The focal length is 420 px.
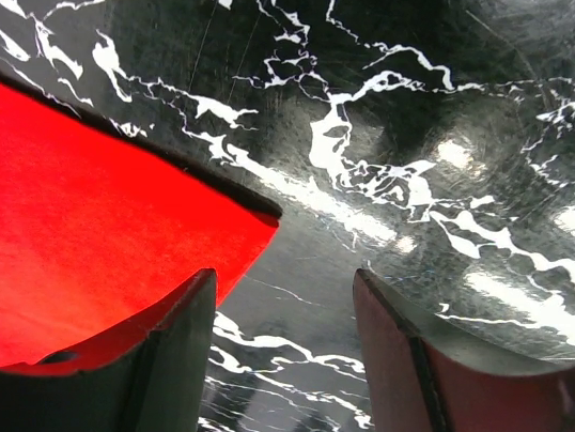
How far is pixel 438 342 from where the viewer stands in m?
0.084

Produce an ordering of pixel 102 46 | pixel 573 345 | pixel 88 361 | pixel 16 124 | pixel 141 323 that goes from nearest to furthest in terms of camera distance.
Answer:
pixel 88 361, pixel 141 323, pixel 102 46, pixel 16 124, pixel 573 345

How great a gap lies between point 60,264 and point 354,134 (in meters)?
0.180

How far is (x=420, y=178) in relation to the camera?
145 mm

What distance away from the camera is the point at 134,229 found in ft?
0.634

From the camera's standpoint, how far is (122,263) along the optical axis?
216mm

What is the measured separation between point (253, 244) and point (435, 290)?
8.2cm

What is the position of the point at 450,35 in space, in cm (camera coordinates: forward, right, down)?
(11.3, 4.4, -4.9)

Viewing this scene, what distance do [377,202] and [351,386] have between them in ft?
0.494

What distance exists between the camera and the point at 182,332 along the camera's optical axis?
0.104 meters

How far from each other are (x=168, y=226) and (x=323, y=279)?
0.074 m

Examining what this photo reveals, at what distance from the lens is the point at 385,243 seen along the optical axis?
0.556 ft

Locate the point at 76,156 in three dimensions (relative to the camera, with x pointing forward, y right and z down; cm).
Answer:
(17.0, -8.6, -2.4)

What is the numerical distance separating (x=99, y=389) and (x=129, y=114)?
11.6 cm

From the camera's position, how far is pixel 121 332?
91mm

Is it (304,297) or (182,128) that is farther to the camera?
(304,297)

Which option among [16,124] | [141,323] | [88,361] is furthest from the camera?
[16,124]

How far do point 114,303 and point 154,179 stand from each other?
114mm

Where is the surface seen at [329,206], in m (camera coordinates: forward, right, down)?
(0.163, 0.016, -0.003)

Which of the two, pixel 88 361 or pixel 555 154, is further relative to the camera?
pixel 555 154

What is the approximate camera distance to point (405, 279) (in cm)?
18.2

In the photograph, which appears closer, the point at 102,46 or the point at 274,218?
the point at 102,46

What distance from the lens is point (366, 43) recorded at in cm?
11.9
